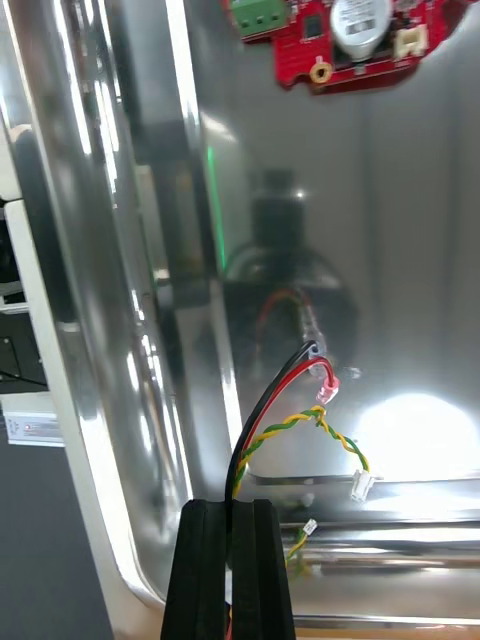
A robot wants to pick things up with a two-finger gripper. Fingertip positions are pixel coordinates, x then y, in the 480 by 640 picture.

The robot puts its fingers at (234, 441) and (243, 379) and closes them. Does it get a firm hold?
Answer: No

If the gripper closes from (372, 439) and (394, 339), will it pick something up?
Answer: No

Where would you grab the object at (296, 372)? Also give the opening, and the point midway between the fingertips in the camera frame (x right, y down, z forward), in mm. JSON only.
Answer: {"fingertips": [[290, 402], [301, 335]], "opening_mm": 28, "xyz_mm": [24, 19, 151]}

